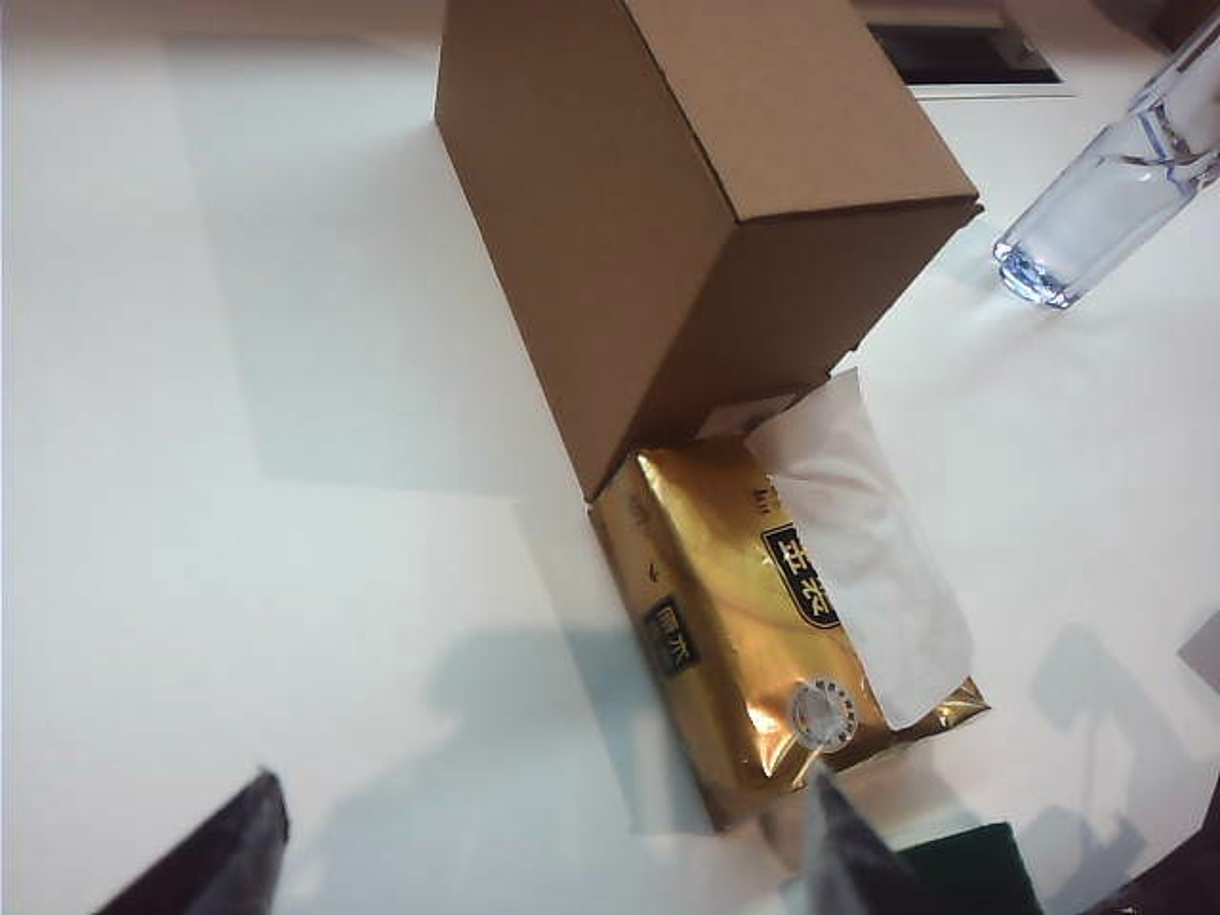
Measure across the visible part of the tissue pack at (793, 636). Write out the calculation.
Physical size ≈ 12.5 cm
Endpoints: (708, 441), (851, 766)
Apparent size = √((851 - 708)² + (766 - 441)²) = 355 px
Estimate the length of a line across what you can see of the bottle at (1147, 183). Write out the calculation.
Physical size ≈ 6.1 cm
Endpoints: (1097, 135), (1177, 212)
Apparent size = √((1177 - 1097)² + (212 - 135)²) = 111 px
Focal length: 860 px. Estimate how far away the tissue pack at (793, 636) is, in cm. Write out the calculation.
Depth = focal length × physical size / apparent size = 860 × 12.5 / 355 = 30.3 cm
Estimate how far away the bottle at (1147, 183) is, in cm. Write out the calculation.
Depth = focal length × physical size / apparent size = 860 × 6.1 / 111 = 47.3 cm
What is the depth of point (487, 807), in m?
0.302
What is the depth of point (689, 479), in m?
0.325
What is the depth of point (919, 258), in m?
0.284
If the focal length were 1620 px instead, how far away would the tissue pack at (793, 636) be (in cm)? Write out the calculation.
Depth = focal length × physical size / apparent size = 1620 × 12.5 / 355 = 57.0 cm
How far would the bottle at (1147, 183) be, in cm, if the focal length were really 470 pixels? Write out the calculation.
Depth = focal length × physical size / apparent size = 470 × 6.1 / 111 = 25.8 cm
